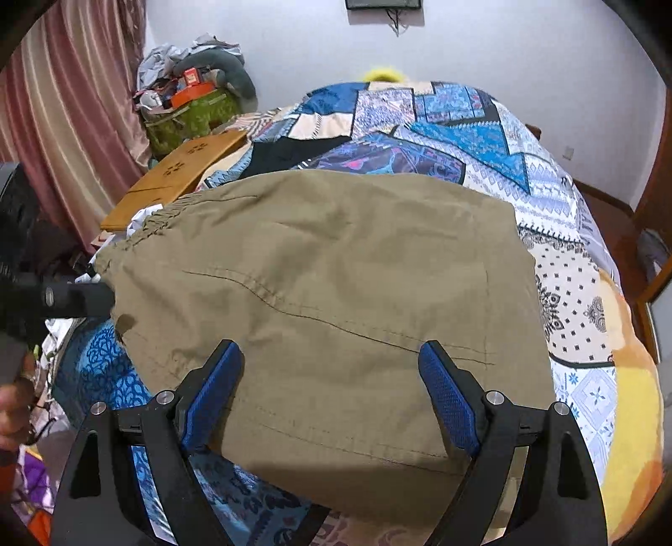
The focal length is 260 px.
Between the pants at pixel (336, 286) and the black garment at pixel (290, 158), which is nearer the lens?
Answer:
pants
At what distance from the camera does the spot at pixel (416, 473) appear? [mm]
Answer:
79
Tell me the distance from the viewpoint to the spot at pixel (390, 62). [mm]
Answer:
1061
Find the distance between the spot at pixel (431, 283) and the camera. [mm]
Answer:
150
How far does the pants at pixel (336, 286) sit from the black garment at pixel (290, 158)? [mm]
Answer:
475
